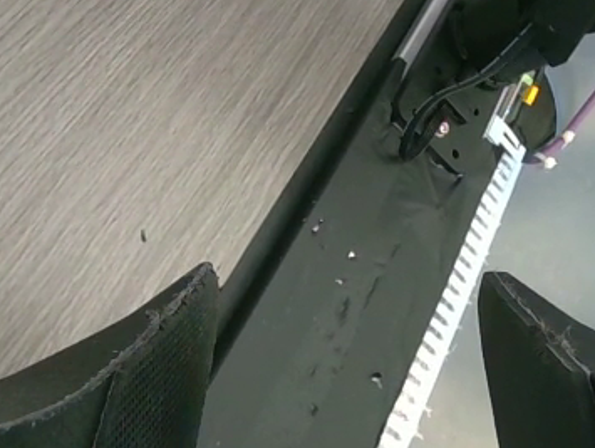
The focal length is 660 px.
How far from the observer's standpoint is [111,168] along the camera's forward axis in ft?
1.03

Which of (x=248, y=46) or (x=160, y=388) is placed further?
(x=248, y=46)

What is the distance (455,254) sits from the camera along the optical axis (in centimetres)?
42.2

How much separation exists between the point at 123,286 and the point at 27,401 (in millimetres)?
236

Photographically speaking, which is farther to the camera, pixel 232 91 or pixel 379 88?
pixel 379 88

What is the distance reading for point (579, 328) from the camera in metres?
0.10

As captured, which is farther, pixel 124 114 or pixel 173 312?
pixel 124 114

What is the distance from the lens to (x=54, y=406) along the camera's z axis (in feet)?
0.25

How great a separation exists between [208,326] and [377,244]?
255 mm

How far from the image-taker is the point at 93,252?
1.002 feet

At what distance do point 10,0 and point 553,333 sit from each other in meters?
0.28

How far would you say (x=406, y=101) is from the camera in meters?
0.41

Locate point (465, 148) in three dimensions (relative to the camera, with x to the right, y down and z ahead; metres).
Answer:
(0.114, -0.051, 0.435)

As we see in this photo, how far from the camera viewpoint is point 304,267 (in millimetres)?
362

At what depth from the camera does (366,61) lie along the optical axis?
0.41 metres

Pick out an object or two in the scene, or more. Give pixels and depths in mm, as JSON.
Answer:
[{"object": "black base rail", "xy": [367, 281], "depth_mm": 382}]

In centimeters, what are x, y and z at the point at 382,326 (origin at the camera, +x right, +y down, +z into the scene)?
(5.0, 5.9, 38.3)

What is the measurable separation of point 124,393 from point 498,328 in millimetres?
72
